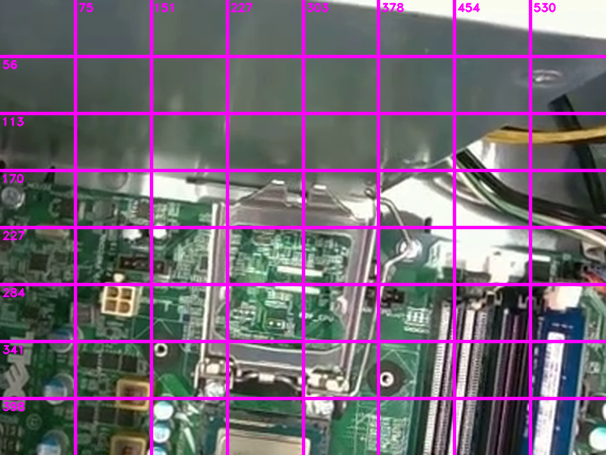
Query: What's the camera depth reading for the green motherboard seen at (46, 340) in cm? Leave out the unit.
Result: 19.6
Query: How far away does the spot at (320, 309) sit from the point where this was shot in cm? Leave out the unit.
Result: 20.7
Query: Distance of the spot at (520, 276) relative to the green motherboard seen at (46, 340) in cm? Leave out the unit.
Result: 15.7
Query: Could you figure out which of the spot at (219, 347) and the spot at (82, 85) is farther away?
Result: spot at (219, 347)
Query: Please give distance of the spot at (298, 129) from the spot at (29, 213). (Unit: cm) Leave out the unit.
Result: 11.6
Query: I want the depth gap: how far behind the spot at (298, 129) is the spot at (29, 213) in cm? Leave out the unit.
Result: 7.3
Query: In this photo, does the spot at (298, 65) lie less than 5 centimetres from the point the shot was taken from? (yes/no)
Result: no
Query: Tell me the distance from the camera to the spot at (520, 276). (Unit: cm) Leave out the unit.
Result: 20.9
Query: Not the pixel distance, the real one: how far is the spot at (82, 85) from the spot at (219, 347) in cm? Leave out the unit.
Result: 10.6
